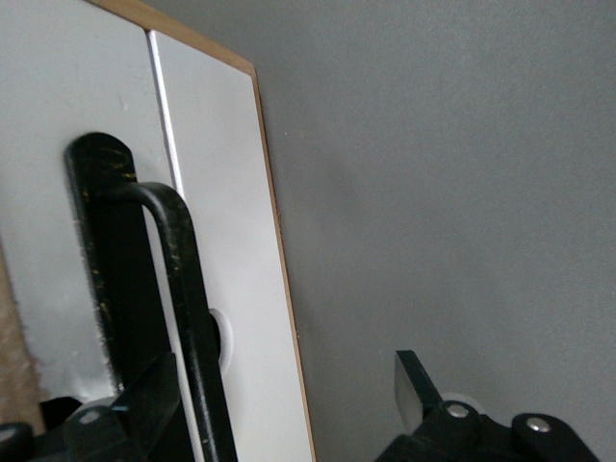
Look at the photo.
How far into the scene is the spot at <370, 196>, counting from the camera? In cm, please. about 27 cm
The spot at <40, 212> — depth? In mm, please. about 123 mm
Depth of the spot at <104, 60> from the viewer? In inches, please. about 6 in
